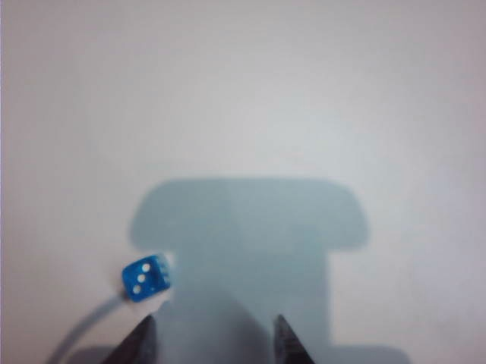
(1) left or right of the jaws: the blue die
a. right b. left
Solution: b. left
